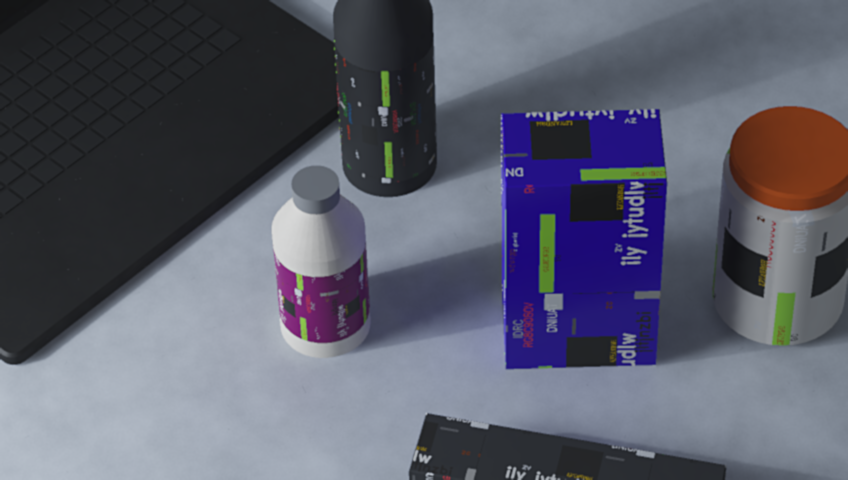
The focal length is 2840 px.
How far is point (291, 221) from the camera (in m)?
1.782
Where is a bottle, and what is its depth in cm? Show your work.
Location: (321, 267)
Opposite edges: (275, 264), (366, 258)
Size in the image = √((366 - 275)² + (264 - 258)²) = 91 px
Actual size ≈ 5.8 cm
Distance from the camera = focal length × actual size / size in the image = 2840 × 5.8 / 91 = 181.0 cm
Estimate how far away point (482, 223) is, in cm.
192.8
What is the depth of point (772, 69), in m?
2.019
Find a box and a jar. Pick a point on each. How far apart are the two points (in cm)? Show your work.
Box: at (582, 237), depth ≈ 174.7 cm
Jar: at (783, 226), depth ≈ 175.8 cm
Offset across the image ≈ 12.5 cm
Depth offset = 175.8 - 174.7 = 1.1 cm
Straight-line distance = √(offset across the image² + depth offset²) = √(12.5² + 1.1²) = 12.5 cm
